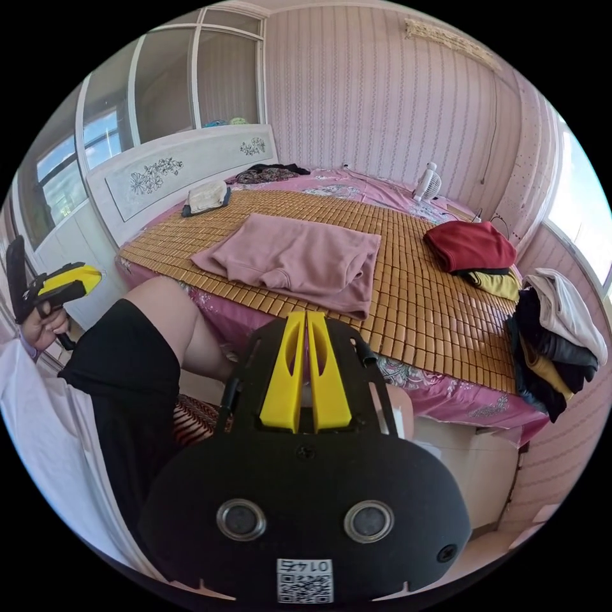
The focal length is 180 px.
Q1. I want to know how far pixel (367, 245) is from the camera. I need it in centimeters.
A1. 44.1 cm

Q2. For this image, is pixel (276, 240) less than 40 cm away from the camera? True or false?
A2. false

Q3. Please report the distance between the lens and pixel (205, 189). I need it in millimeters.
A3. 789 mm

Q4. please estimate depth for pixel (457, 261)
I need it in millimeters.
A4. 415 mm

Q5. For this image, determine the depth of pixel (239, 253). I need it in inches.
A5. 17.7 in

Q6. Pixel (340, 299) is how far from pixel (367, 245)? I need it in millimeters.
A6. 189 mm

